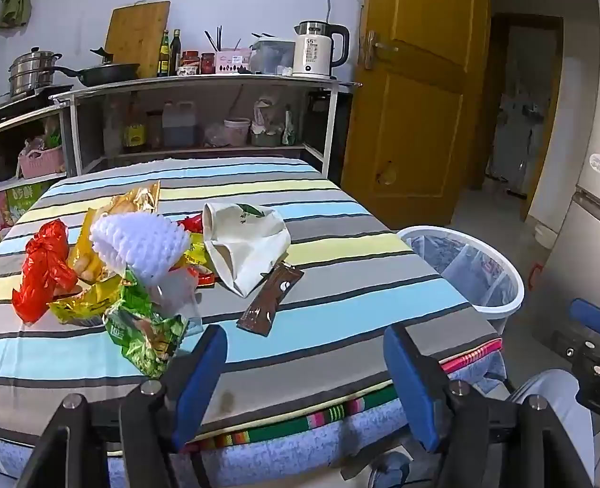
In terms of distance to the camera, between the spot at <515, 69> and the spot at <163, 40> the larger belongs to the spot at <515, 69>.
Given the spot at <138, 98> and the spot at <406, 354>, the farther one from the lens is the spot at <138, 98>.
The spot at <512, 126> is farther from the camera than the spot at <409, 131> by 1193 mm.
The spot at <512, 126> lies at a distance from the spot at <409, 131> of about 2355 mm.
